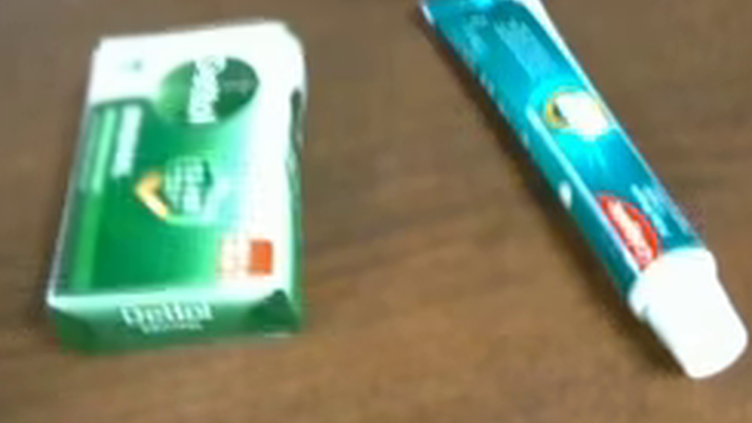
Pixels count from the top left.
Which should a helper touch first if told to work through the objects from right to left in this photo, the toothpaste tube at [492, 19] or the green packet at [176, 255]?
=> The toothpaste tube.
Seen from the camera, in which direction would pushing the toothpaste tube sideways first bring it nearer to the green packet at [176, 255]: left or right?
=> Left.
